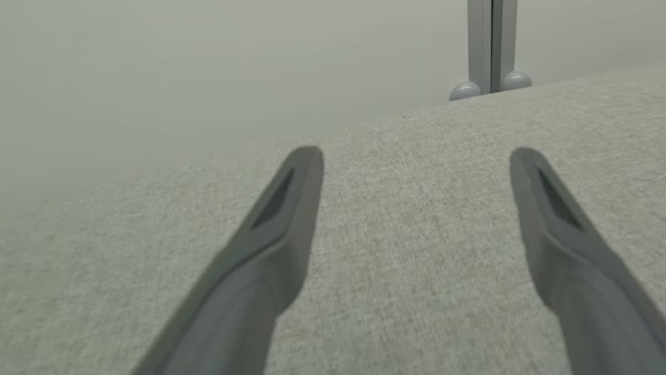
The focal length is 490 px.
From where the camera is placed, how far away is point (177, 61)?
1.751ft

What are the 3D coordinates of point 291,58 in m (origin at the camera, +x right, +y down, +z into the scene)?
(-0.044, -0.141, 0.540)

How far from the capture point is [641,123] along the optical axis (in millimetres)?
207

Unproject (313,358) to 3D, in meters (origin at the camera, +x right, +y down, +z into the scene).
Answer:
(-0.004, 0.045, 0.141)

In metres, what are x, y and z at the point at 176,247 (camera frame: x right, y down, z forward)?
(-0.056, 0.021, 0.199)

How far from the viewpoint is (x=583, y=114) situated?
22.6 cm

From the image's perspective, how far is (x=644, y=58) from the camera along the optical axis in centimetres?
57.8

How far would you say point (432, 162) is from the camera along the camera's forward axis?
0.215m

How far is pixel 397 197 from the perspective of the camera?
0.196 m

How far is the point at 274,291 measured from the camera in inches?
3.24

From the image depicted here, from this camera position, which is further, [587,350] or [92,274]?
[92,274]

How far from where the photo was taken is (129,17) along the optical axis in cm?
50.7

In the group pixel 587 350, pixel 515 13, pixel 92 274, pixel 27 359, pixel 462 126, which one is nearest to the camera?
pixel 587 350

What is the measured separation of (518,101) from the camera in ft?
0.837

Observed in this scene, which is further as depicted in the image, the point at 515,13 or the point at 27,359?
the point at 515,13

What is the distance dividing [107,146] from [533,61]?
0.504 m

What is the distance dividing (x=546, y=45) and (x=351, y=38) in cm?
24.7

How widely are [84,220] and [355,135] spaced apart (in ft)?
0.410

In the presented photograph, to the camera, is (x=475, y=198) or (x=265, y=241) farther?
(x=475, y=198)

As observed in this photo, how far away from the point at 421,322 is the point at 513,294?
2.8 centimetres

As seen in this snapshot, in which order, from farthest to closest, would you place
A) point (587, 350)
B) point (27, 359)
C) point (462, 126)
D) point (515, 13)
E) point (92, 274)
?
point (515, 13) → point (462, 126) → point (92, 274) → point (27, 359) → point (587, 350)

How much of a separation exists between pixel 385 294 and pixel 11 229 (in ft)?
0.577

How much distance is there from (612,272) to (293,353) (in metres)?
0.097
